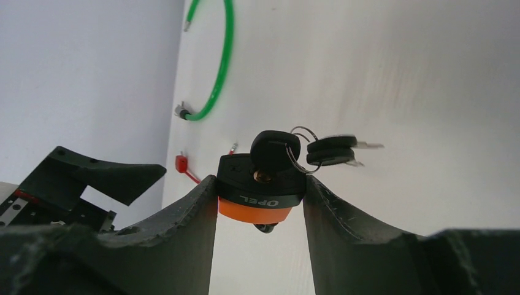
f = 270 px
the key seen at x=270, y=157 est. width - 24 mm
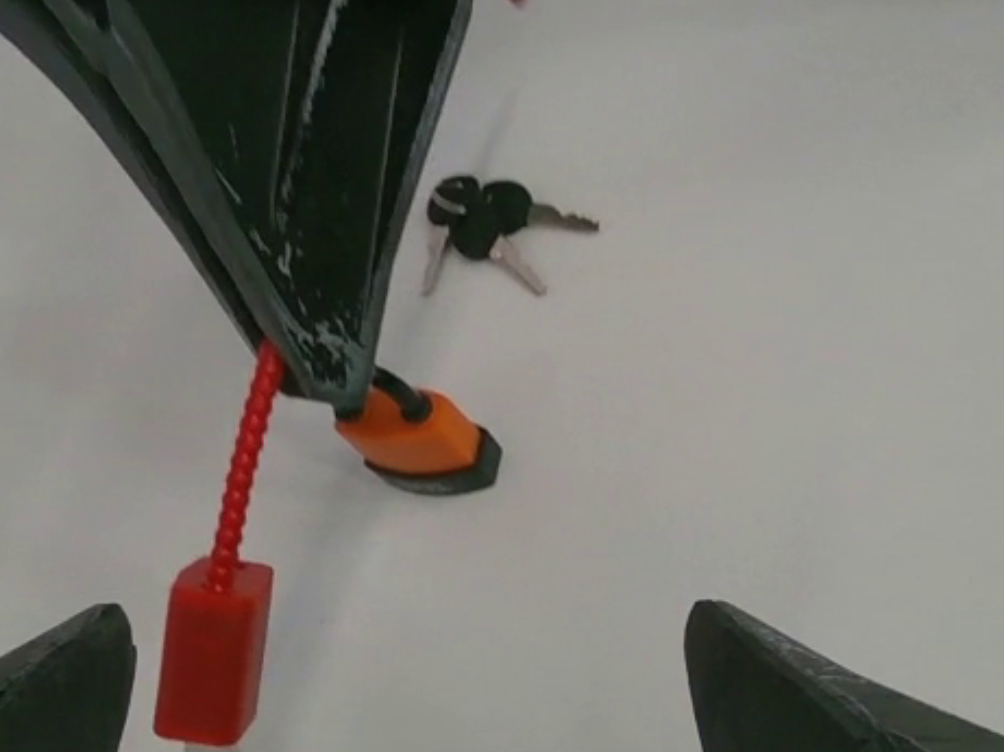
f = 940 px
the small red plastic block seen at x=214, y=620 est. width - 19 mm
